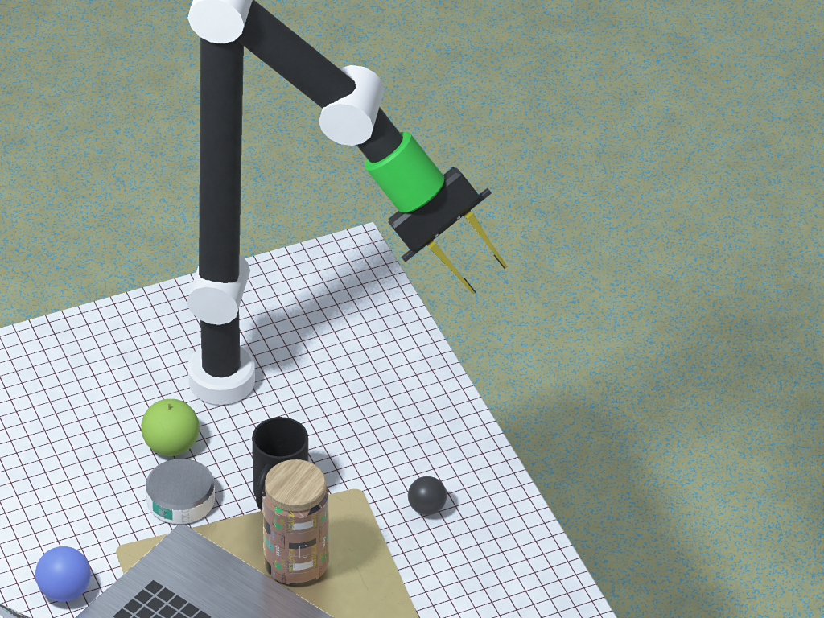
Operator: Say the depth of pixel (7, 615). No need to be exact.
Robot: Approx. 12 ft
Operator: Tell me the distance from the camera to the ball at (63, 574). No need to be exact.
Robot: Approx. 13 ft
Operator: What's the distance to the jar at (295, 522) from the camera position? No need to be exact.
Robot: Approx. 13 ft
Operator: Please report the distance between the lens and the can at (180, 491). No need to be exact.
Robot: Approx. 13 ft
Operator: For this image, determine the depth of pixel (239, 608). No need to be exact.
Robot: Approx. 13 ft
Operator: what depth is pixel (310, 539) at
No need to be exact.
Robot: Approx. 13 ft
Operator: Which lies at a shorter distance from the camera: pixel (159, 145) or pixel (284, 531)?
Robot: Pixel (284, 531)
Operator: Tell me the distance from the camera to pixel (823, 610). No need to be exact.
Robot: Approx. 16 ft
